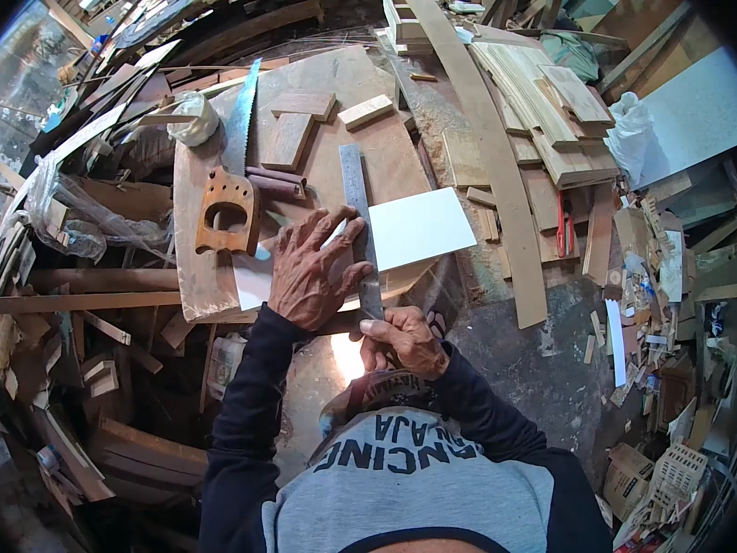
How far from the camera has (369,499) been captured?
18.0cm

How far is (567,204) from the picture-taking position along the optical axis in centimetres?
38.9

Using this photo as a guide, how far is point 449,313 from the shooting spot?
1.286m

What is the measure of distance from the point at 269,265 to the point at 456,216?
0.802 ft

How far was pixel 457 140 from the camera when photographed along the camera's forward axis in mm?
435

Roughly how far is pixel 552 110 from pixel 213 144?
0.581 metres

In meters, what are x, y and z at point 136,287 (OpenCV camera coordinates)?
(-0.871, 0.034, 0.798)

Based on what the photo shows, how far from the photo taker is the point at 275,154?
0.363 m

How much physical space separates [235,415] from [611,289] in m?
1.776

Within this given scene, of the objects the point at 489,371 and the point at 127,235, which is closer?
the point at 127,235

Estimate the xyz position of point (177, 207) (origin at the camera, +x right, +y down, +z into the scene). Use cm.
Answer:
(-31.6, -11.9, 38.4)

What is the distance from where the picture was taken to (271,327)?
0.281 m

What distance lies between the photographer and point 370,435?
30.0 cm

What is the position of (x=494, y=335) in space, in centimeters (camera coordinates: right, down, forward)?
(60.8, 28.1, 125.2)

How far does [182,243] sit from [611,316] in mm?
1868

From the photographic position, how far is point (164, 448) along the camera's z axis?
87.7cm

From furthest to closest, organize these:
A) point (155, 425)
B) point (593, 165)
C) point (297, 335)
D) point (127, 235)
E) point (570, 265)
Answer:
point (155, 425)
point (127, 235)
point (570, 265)
point (593, 165)
point (297, 335)

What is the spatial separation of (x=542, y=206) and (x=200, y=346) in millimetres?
1735

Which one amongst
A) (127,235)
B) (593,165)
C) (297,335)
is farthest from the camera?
(127,235)

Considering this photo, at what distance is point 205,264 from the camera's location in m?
0.365

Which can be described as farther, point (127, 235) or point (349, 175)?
point (127, 235)

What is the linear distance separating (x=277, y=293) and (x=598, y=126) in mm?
600

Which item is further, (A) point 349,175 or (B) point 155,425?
(B) point 155,425
